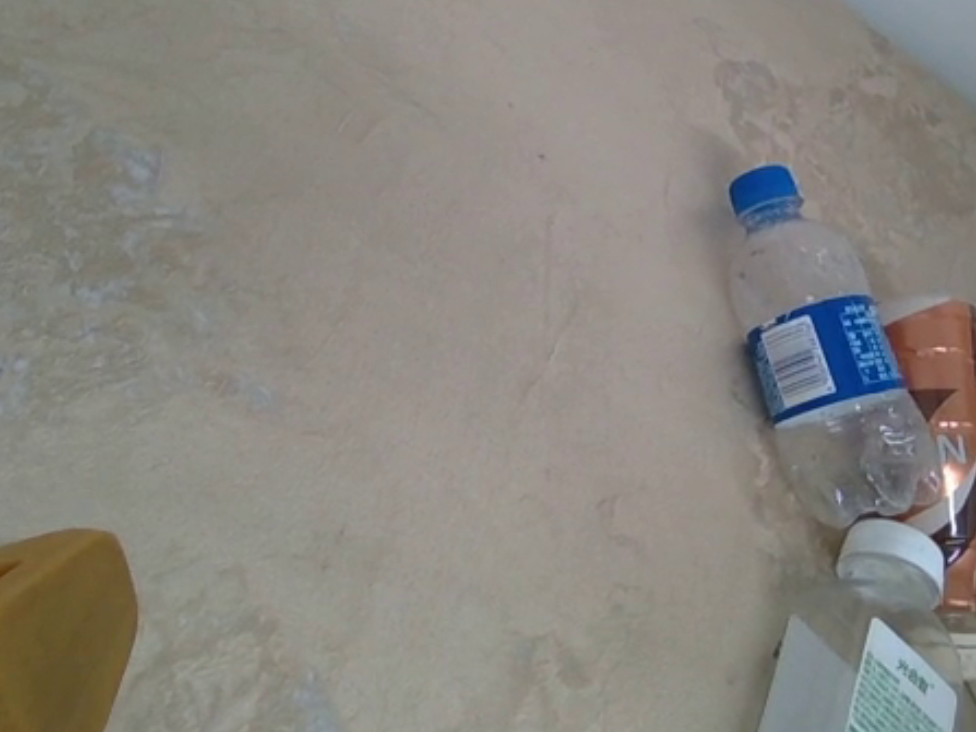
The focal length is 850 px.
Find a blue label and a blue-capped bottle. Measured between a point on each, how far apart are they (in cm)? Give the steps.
Blue label: pixel (826, 352), depth ≈ 34.5 cm
Blue-capped bottle: pixel (857, 449), depth ≈ 33.8 cm
Difference in the image plane ≈ 3.9 cm
Depth difference = 34.5 − 33.8 = 0.7 cm
Straight-line distance = √(difference in the image plane² + depth difference²) = √(3.9² + 0.7²) = 4.0 cm
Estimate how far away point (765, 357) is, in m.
0.364
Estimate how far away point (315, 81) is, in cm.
30.9
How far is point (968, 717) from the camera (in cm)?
38.4
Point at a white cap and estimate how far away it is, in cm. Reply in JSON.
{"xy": [894, 538], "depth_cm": 34.8}
